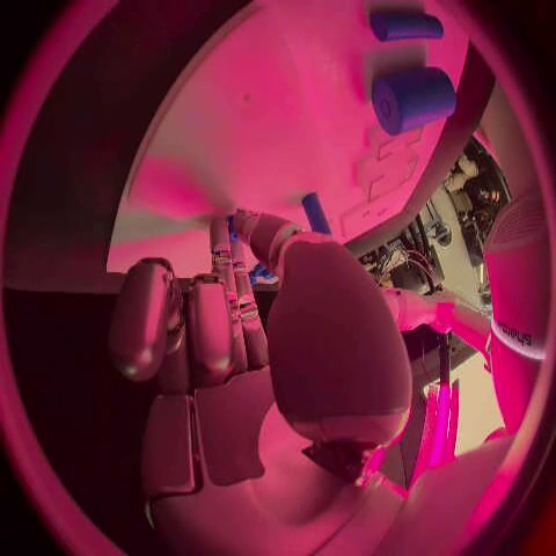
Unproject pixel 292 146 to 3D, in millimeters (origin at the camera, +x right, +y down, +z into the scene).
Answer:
(13, -75, 97)

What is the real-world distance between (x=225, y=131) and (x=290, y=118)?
0.040m

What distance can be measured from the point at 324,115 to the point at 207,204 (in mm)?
102

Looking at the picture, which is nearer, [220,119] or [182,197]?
[220,119]

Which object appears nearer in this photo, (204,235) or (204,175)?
(204,175)

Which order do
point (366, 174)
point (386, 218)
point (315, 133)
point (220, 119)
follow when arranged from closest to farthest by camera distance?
point (220, 119)
point (315, 133)
point (366, 174)
point (386, 218)

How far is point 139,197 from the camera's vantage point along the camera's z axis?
0.257 feet

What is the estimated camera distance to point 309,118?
0.080 metres

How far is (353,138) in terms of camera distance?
3.95 inches

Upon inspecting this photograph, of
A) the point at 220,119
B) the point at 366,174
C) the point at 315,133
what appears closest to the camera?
the point at 220,119

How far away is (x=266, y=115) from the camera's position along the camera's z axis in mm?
72

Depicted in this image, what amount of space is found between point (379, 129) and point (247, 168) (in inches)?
4.63

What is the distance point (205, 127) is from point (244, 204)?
0.070 m

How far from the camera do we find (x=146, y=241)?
11.6 cm

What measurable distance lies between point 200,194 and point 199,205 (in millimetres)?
11

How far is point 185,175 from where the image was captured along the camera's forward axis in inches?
3.34

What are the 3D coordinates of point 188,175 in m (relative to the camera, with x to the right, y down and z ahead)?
(-0.056, -0.054, 0.086)

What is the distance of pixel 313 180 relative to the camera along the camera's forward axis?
5.32 inches

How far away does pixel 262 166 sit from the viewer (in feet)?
0.342

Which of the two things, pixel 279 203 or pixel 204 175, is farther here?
pixel 279 203

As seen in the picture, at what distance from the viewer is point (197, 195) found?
0.103 metres

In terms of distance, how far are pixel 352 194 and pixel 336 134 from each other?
97 millimetres

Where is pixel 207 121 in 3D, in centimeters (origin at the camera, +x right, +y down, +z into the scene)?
(-3.5, -6.7, 6.3)
